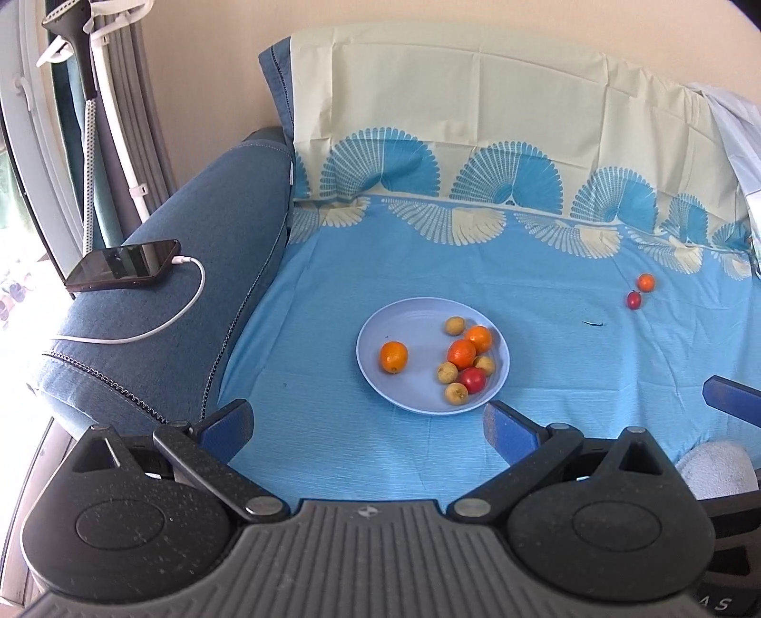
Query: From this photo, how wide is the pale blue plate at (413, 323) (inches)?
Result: 7.8 inches.
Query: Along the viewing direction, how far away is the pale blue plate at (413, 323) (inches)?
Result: 19.6 inches.
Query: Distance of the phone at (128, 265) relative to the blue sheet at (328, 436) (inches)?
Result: 12.1 inches.
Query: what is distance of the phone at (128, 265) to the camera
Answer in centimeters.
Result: 33.6 centimeters.
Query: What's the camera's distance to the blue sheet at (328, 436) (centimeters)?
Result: 38.0 centimeters.
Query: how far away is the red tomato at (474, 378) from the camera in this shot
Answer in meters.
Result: 0.406 meters.
